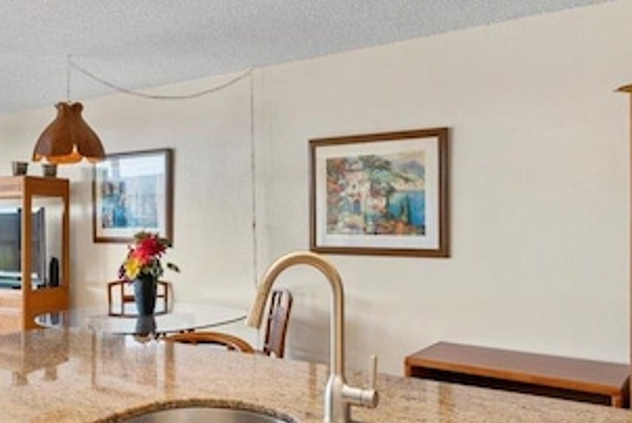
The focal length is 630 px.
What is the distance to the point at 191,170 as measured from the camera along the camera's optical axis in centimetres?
438

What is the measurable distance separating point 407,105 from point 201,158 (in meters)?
1.49

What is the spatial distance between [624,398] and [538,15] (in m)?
1.77

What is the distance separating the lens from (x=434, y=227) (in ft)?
11.6

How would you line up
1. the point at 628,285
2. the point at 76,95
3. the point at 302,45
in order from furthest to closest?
1. the point at 76,95
2. the point at 302,45
3. the point at 628,285

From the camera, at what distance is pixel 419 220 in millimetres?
3569

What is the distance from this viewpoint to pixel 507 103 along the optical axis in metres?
3.34

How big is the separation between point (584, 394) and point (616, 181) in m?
0.97

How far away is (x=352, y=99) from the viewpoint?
3781mm

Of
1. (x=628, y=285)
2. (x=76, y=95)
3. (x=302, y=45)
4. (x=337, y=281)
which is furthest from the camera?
(x=76, y=95)

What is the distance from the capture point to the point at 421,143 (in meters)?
3.56

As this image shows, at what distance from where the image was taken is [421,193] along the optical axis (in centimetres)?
356

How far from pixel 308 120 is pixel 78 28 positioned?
146cm

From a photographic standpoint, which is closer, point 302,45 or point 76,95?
point 302,45

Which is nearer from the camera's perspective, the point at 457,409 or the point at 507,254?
the point at 457,409

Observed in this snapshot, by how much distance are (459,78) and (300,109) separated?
3.18 ft

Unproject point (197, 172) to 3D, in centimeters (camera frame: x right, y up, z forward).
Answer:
(-84, 27, 436)

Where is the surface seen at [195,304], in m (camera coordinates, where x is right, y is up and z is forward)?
(-0.84, -0.64, 4.28)

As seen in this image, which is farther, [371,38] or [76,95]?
[76,95]

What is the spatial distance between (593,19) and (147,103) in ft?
9.47

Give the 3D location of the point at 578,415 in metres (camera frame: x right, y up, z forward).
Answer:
(0.59, -0.47, 1.56)

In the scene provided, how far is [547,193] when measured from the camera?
10.6 ft

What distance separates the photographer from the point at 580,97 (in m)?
3.17
